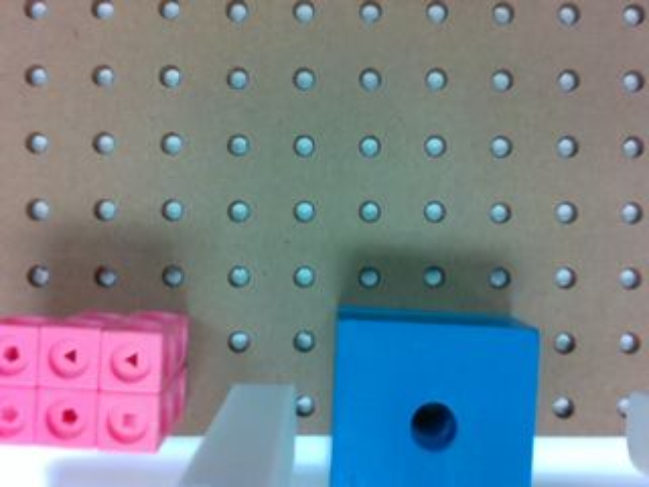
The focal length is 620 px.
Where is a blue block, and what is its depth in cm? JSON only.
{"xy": [437, 390], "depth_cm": 20.6}
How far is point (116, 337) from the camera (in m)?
0.197
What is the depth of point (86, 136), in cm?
23.3
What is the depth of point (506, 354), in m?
0.206
